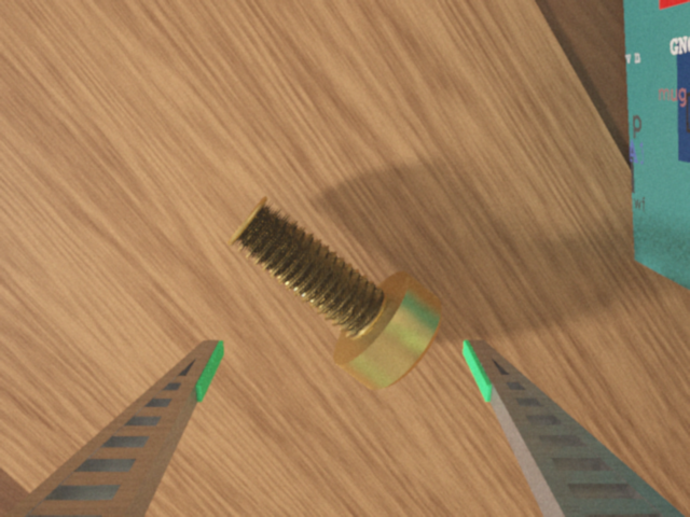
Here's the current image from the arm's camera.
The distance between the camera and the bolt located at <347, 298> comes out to 16.1 cm.
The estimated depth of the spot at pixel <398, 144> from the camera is 17.6 cm.
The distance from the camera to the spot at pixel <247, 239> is 15.6 cm.
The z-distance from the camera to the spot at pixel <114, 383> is 20.1 cm.
